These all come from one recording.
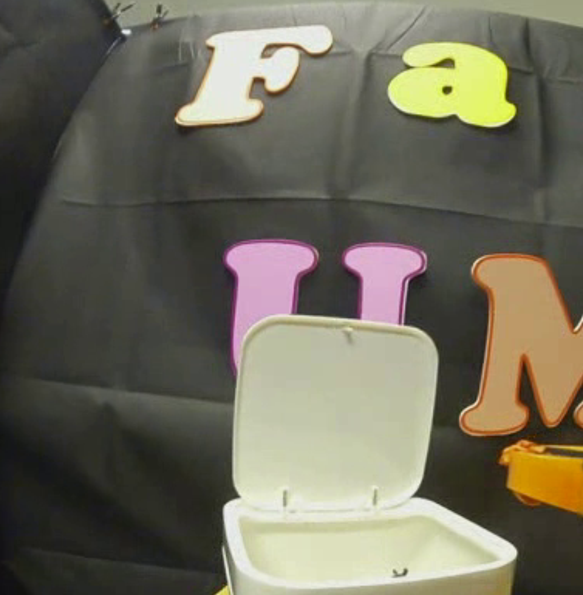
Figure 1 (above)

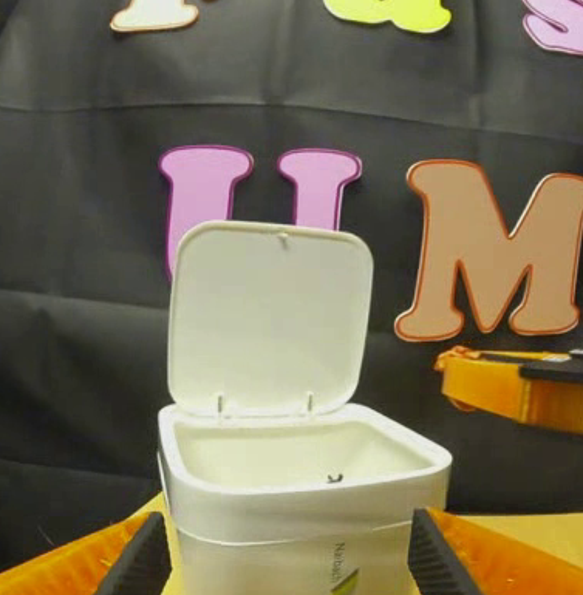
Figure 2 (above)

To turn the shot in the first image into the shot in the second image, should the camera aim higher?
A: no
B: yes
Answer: A
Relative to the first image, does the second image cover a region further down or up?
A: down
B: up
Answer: A
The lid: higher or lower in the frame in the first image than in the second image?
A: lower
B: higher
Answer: A
